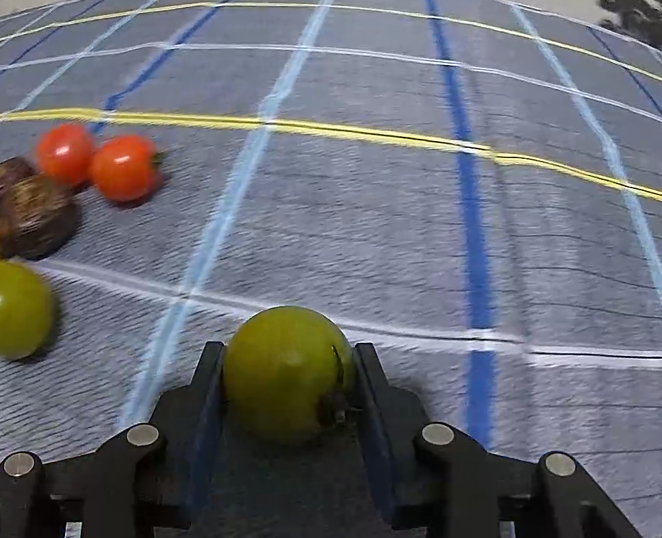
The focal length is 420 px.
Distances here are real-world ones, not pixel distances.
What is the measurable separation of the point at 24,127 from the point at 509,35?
404 mm

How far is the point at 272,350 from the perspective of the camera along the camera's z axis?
97mm

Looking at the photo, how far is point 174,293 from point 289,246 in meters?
0.05

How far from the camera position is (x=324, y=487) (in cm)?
10.8

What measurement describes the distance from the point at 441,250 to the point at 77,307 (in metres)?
0.14

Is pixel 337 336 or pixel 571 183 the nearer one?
pixel 337 336

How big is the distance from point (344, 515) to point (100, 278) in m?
0.12

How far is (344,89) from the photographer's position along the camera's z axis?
235 mm

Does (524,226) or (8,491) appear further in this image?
(524,226)

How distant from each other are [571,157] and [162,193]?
0.712 feet

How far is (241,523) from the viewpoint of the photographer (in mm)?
100

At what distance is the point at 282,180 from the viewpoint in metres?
0.18

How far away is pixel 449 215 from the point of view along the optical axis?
0.565 ft

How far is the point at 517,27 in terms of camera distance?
333mm

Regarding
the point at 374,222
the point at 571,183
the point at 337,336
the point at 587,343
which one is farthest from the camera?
the point at 571,183

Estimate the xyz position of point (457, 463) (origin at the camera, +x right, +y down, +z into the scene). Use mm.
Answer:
(24, 36, 70)

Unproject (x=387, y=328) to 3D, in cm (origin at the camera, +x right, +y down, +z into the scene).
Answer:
(1.9, 2.0, 14.0)

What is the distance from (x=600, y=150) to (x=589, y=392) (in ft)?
0.53

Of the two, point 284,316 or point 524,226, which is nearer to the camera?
point 284,316

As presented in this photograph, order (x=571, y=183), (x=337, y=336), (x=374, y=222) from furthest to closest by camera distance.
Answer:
(x=571, y=183) → (x=374, y=222) → (x=337, y=336)

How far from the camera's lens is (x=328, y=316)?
0.466 feet

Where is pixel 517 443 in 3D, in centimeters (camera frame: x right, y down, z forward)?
(5.9, 5.4, 11.5)

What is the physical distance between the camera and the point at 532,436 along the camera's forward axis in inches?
4.55
